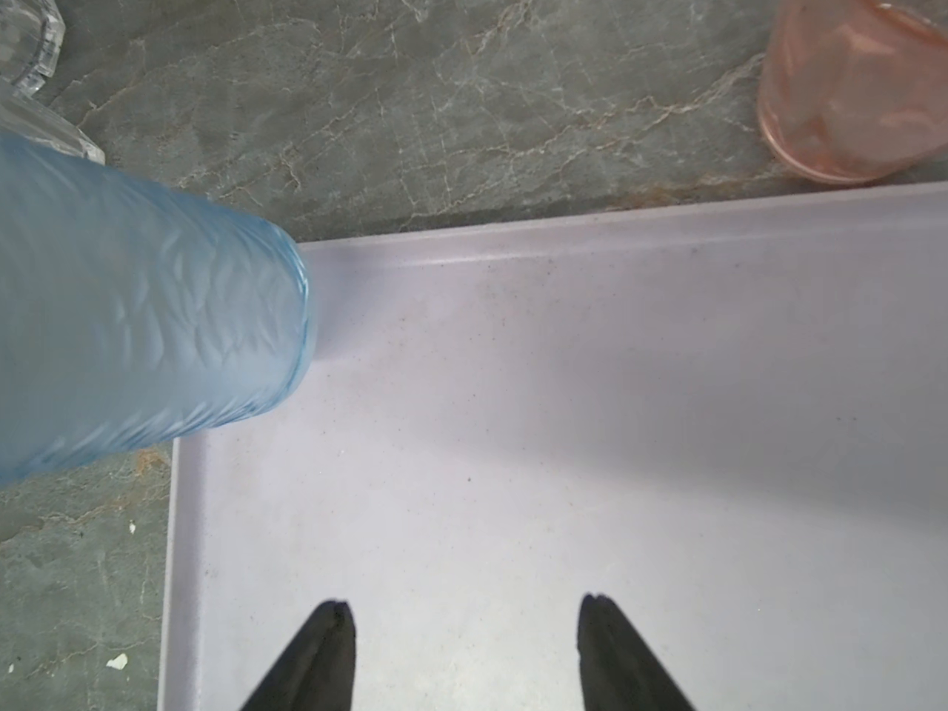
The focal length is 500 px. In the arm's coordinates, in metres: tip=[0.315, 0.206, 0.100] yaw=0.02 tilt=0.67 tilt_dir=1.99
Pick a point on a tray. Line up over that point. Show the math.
Tray: pixel (822, 424)
Going straight down, the gripper lands at: (532, 524)
Gap right in the picture ≈ 0.093 m
Gap up in the picture ≈ 0.033 m
Picture right, in the arm's axes = (cos(yaw), sin(yaw)) = (cos(0.02), sin(0.02)) = (1.000, 0.020)
Picture up, in the arm's axes = (-sin(yaw), cos(yaw)) = (-0.020, 1.000)
Move = gap right × picture right + gap up × picture up = 0.093 × (1.000, 0.020) + 0.033 × (-0.020, 1.000) = (0.092, 0.035) m
New position = tip + move = (0.315, 0.206) + (0.092, 0.035) = (0.407, 0.241) m
Length of the move = √(0.092² + 0.035²) = 0.098 m
Lined up already (within 0.02 m)? 0.098 ≥ 0.02, so no
